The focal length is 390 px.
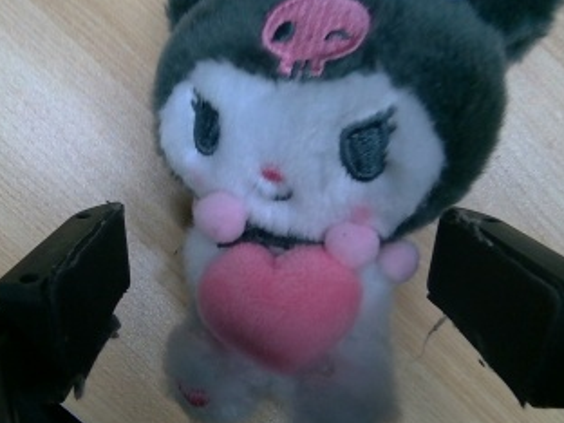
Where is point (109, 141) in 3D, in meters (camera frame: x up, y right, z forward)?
(0.021, -0.051, 0.112)

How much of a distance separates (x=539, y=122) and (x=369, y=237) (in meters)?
0.080

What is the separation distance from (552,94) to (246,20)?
0.098 meters

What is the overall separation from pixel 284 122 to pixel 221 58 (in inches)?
0.71

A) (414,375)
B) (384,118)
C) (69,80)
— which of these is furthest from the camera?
(414,375)

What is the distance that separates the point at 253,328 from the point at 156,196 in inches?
2.29

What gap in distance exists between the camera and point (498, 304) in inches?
2.99

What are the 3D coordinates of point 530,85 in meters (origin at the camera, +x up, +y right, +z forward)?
(0.037, 0.072, 0.121)

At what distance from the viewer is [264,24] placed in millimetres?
73

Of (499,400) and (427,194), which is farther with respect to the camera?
(499,400)

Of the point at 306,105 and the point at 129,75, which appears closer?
the point at 306,105

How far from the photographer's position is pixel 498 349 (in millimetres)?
77

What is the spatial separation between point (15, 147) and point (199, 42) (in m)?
0.073

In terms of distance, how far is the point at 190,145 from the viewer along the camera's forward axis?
81mm

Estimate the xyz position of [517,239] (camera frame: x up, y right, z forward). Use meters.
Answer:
(-0.005, 0.044, 0.078)

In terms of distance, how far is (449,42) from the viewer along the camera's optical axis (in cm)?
7.0

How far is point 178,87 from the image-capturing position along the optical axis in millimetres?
80

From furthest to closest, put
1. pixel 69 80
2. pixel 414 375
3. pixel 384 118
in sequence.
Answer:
pixel 414 375 → pixel 69 80 → pixel 384 118

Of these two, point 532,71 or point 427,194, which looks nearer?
point 427,194

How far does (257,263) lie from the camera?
0.078 meters

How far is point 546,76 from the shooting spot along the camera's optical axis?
121 millimetres

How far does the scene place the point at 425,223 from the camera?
0.083 meters
